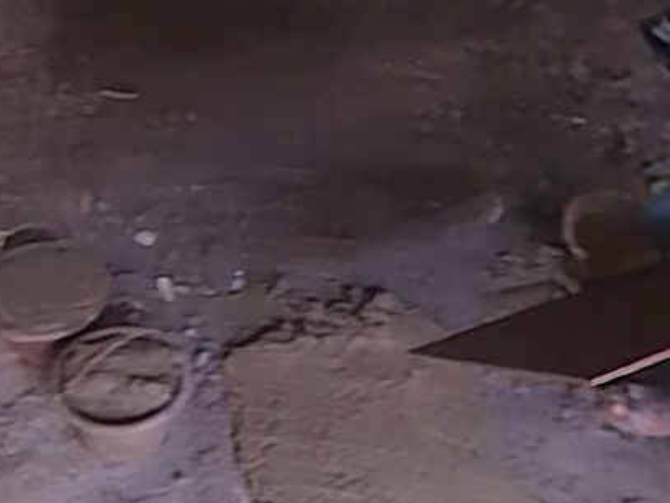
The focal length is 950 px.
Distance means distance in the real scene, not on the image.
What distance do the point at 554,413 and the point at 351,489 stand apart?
49.3 centimetres

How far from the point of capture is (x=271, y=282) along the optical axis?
219.2cm

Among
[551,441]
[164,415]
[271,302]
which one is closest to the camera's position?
[164,415]

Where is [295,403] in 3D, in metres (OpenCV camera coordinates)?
(-0.079, 0.305, 1.902)

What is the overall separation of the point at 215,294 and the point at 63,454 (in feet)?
1.80

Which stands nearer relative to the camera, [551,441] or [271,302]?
[551,441]

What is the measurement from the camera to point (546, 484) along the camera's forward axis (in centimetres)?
185.7

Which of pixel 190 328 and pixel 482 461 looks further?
pixel 190 328

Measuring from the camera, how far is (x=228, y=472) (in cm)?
179.7

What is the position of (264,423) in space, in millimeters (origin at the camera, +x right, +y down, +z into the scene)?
(-139, 339, 1867)

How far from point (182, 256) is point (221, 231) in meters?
0.13

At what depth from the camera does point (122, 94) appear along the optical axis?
8.840ft

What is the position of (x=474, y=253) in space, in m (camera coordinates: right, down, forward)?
(0.340, 0.004, 2.347)

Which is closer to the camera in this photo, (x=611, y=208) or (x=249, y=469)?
(x=249, y=469)

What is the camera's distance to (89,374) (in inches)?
67.16

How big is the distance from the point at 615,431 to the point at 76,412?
1074 mm

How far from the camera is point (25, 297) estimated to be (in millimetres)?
1834

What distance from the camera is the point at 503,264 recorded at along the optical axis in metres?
2.32

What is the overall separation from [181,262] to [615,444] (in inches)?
40.70

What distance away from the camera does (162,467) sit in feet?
5.88

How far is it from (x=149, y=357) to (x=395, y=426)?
0.50 m

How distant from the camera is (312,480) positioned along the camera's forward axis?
5.827 ft

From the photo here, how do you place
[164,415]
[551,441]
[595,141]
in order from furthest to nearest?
[595,141] > [551,441] > [164,415]
